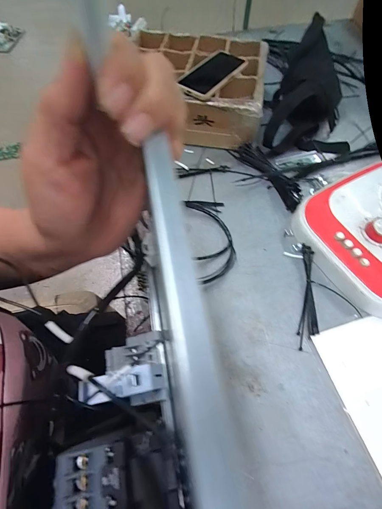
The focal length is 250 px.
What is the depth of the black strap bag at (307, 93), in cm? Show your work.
Edges: (318, 12), (282, 153)
Actual span ≈ 34.4 cm
Span in pixels = √((318 - 282)² + (153 - 12)²) = 146 px
Depth = focal length × actual span / span in pixels = 250 × 34.4 / 146 = 58.9 cm
